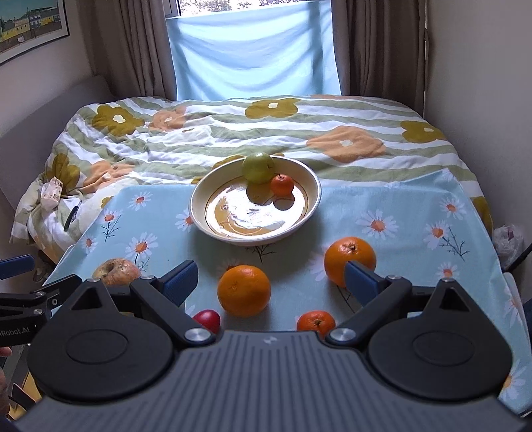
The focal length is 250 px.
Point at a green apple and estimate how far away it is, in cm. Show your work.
Position in the image: (257, 167)
Edges: (242, 169), (274, 167)
Span in the image = sqrt((274 - 242)^2 + (169 - 167)^2) = 32 px
Real span: about 5.4 cm
Distance = focal length * real span / span in the image = 250 * 5.4 / 32 = 42.2 cm
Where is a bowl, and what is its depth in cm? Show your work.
Position in the image: (235, 212)
Edges: (189, 205), (320, 198)
Span in the image = sqrt((320 - 189)^2 + (205 - 198)^2) = 131 px
Real span: about 19.6 cm
Distance = focal length * real span / span in the image = 250 * 19.6 / 131 = 37.4 cm
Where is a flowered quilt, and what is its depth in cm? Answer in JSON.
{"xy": [351, 140], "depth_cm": 87.4}
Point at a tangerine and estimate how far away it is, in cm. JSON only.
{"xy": [244, 290], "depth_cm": 24.3}
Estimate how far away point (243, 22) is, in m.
1.269
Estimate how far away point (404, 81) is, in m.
1.213
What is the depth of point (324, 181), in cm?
72.4
